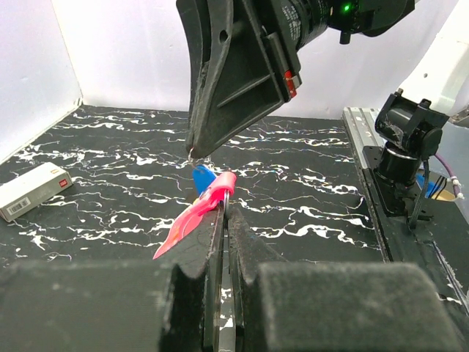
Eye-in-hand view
The camera's distance to the white rectangular box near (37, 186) comes out to 46.6 centimetres.
The left/right gap between the gripper fingers and the white rectangular box measures 31.5 centimetres to the left.
